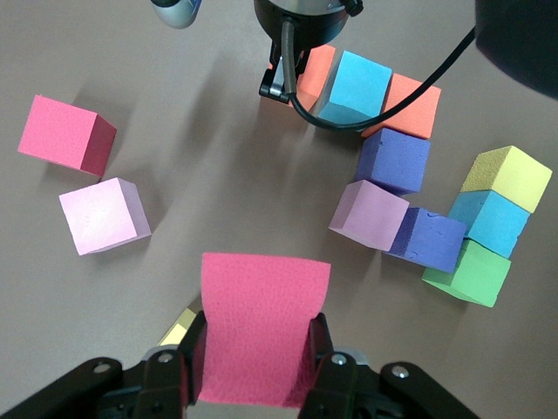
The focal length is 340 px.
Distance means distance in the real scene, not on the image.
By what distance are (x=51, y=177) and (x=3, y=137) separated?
0.226ft

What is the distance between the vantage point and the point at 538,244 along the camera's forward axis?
1.512ft

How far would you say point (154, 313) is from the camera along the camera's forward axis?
400 millimetres

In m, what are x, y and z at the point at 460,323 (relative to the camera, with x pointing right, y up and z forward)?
(0.238, -0.146, 0.445)

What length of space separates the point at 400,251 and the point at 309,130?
0.184 m

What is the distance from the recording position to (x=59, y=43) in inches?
15.44

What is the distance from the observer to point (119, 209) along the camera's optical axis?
13.39 inches

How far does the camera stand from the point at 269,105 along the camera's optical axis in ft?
1.380

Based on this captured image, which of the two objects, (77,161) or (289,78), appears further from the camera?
(77,161)

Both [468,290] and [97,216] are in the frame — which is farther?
[468,290]

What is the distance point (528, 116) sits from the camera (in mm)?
462

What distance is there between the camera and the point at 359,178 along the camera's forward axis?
0.412 metres

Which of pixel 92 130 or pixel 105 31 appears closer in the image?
pixel 92 130

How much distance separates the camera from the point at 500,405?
44.9 centimetres

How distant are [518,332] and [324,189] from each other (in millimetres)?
329

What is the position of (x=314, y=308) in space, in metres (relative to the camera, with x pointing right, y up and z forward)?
(0.014, -0.041, 0.146)

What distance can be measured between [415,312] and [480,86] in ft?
1.039
